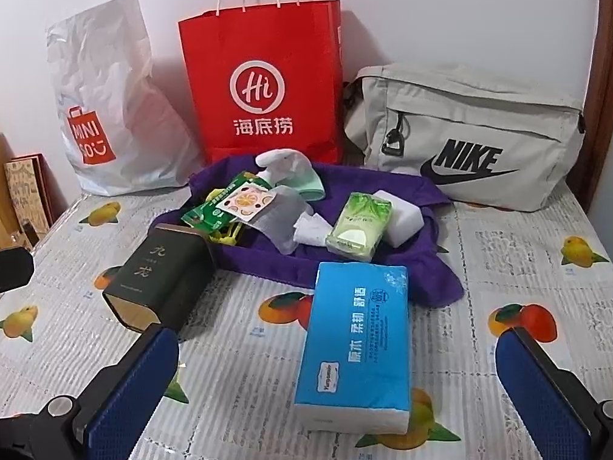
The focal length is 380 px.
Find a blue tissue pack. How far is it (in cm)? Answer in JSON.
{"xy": [355, 369], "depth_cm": 27.2}
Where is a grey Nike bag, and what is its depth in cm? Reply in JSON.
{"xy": [489, 139], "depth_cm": 48.3}
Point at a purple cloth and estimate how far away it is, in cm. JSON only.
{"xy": [436, 287], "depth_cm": 38.5}
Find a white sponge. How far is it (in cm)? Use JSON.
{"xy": [406, 221], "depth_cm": 43.2}
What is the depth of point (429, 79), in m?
0.478
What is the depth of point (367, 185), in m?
0.551
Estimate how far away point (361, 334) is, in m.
0.297
